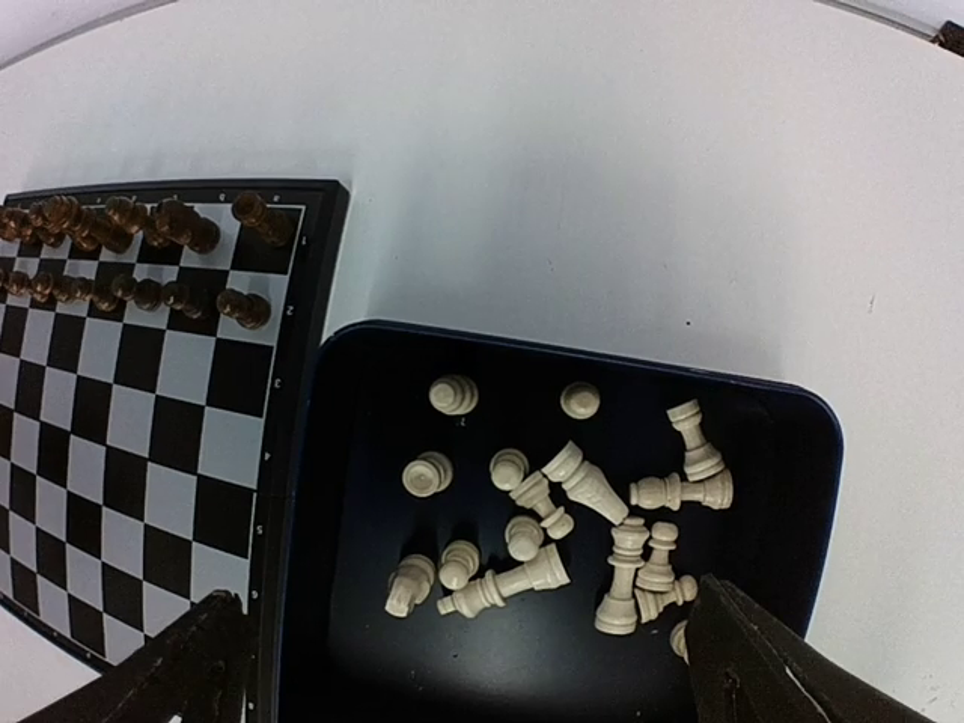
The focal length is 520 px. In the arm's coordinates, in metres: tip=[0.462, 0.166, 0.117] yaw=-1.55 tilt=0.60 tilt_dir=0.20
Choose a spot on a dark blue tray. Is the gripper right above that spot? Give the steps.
Dark blue tray: pixel (530, 658)
Going straight down, the gripper lands at: (502, 522)
Offset right in the picture ≈ 0.012 m
Offset up in the picture ≈ -0.064 m
Picture right, in the arm's axes = (cos(yaw), sin(yaw)) = (cos(-1.55), sin(-1.55)) = (0.021, -1.000)
Picture up, in the arm's axes = (-sin(yaw), cos(yaw)) = (1.000, 0.021)
Move = offset right * picture right + offset up * picture up = 0.012 * (0.021, -1.000) + (-0.064) * (1.000, 0.021) = (-0.064, -0.013) m
New position = tip + move = (0.462, 0.166) + (-0.064, -0.013) = (0.398, 0.153) m
Distance to move = sqrt((-0.064)^2 + (-0.013)^2) = 0.065 m
Lined up (within 0.02 m)? 0.065 >= 0.02, so no
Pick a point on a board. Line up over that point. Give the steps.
Board: pixel (152, 422)
Going straight down, the gripper lands at: (502, 522)
Offset right in the picture ≈ -0.165 m
Offset up in the picture ≈ 0.040 m
Picture right, in the arm's axes = (cos(yaw), sin(yaw)) = (cos(-1.55), sin(-1.55)) = (0.021, -1.000)
Picture up, in the arm's axes = (-sin(yaw), cos(yaw)) = (1.000, 0.021)
Move = offset right * picture right + offset up * picture up = -0.165 * (0.021, -1.000) + 0.040 * (1.000, 0.021) = (0.037, 0.166) m
New position = tip + move = (0.462, 0.166) + (0.037, 0.166) = (0.499, 0.332) m
Distance to move = sqrt(0.037^2 + 0.166^2) = 0.170 m
Lined up before the move (within 0.02 m)? 0.170 >= 0.02, so no
